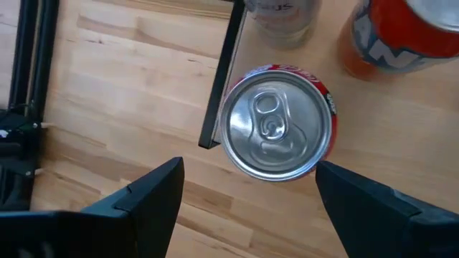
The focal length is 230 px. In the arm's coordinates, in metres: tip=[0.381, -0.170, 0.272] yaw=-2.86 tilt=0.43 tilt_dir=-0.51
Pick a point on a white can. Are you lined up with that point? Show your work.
White can: at (284, 17)
Going straight down, the gripper lands at: (260, 165)
Error right in the picture ≈ 0.007 m
Error up in the picture ≈ 0.088 m
Picture right, in the arm's axes = (cos(yaw), sin(yaw)) = (cos(-2.86), sin(-2.86)) = (-0.961, -0.278)
Picture up, in the arm's axes = (-sin(yaw), cos(yaw)) = (0.278, -0.961)
Move = error right · picture right + error up · picture up = 0.007 · (-0.961, -0.278) + 0.088 · (0.278, -0.961) = (0.018, -0.087) m
New position = tip + move = (0.381, -0.170) + (0.018, -0.087) = (0.399, -0.257) m
Length of the move = √(0.018² + (-0.087)²) = 0.089 m
Lined up (within 0.02 m)? 0.089 ≥ 0.02, so no
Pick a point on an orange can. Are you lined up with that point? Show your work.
Orange can: at (399, 36)
Going straight down, the gripper lands at: (260, 165)
Error right in the picture ≈ 0.064 m
Error up in the picture ≈ 0.065 m
Picture right, in the arm's axes = (cos(yaw), sin(yaw)) = (cos(-2.86), sin(-2.86)) = (-0.961, -0.278)
Picture up, in the arm's axes = (-sin(yaw), cos(yaw)) = (0.278, -0.961)
Move = error right · picture right + error up · picture up = 0.064 · (-0.961, -0.278) + 0.065 · (0.278, -0.961) = (-0.043, -0.080) m
New position = tip + move = (0.381, -0.170) + (-0.043, -0.080) = (0.338, -0.250) m
Length of the move = √((-0.043)² + (-0.080)²) = 0.091 m
Lined up (within 0.02 m)? 0.091 ≥ 0.02, so no
